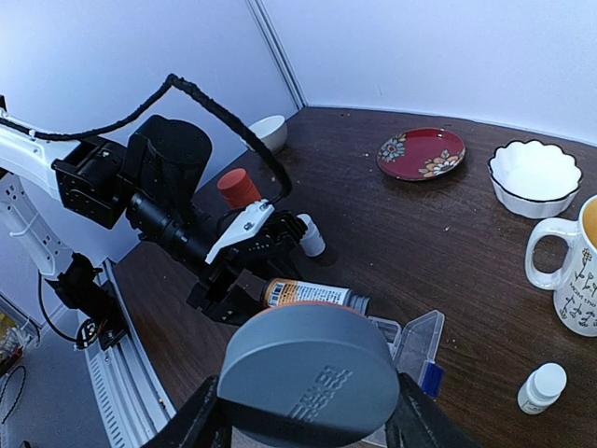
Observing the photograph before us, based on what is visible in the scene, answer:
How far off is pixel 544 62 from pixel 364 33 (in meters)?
0.40

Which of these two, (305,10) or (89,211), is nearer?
(89,211)

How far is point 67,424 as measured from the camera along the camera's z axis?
14.06 inches

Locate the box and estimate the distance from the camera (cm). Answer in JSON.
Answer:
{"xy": [410, 341], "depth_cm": 27.8}

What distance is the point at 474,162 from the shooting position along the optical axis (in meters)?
0.47

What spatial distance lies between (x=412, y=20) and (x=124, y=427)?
0.86 m

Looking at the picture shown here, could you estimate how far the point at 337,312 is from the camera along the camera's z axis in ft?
0.27

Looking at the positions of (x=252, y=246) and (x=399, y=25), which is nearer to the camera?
(x=252, y=246)

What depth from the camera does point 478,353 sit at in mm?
266

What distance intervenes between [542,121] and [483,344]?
450 mm

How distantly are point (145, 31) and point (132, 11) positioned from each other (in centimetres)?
6.4

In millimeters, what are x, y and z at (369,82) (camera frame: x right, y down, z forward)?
(164, -341, 715)

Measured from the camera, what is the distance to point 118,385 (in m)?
0.39

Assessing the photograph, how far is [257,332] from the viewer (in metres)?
0.08

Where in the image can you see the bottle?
[312, 294]

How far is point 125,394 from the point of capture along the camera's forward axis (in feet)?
1.24

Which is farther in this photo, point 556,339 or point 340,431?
point 556,339

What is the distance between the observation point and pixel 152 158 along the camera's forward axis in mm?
237

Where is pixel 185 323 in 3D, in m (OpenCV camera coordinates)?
(-0.181, 0.156, 0.447)
